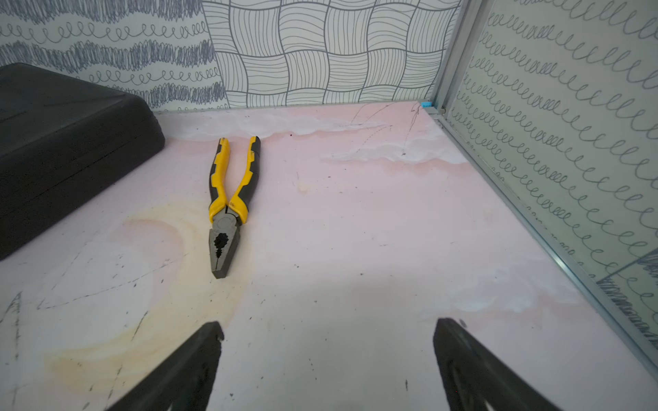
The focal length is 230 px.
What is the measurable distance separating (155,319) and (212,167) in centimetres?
14.8

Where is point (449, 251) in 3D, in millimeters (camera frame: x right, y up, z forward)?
(119, -44, 220)

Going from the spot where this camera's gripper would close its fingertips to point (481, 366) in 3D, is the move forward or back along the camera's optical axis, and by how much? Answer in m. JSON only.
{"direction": "back", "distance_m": 0.027}

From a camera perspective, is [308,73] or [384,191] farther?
[308,73]

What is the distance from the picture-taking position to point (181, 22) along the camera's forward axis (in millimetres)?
325

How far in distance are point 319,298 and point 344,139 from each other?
0.223 m

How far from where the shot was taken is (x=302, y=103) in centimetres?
43.2

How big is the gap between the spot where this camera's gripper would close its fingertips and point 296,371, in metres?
0.081

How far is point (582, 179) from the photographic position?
0.770 ft

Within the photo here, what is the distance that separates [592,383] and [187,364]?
0.820ft

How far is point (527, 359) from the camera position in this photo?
0.537ft

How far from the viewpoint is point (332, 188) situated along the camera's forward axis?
269mm

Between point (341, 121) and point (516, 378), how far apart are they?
0.353m

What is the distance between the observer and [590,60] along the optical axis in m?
0.230

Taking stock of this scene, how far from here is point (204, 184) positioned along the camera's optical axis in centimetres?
26.4

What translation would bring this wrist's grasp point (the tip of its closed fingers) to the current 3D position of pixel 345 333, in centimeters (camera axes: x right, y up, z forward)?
(1.4, -3.9, 7.3)

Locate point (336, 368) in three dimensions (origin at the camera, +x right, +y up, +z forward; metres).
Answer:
(0.007, -0.104, 0.154)

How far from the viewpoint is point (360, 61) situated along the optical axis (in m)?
0.399

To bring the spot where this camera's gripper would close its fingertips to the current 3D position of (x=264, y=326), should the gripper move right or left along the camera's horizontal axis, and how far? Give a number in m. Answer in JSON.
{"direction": "left", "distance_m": 0.046}

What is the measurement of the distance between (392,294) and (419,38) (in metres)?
0.399

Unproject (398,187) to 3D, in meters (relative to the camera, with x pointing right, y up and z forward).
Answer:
(0.088, 0.017, 0.276)

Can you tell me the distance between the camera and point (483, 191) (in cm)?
28.2

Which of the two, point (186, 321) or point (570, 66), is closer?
point (186, 321)

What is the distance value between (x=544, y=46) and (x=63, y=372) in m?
0.520

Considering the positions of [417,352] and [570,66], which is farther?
[570,66]

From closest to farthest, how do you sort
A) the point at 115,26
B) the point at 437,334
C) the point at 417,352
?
the point at 437,334 → the point at 417,352 → the point at 115,26

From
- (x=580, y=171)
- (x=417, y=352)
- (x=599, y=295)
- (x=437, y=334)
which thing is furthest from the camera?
(x=580, y=171)
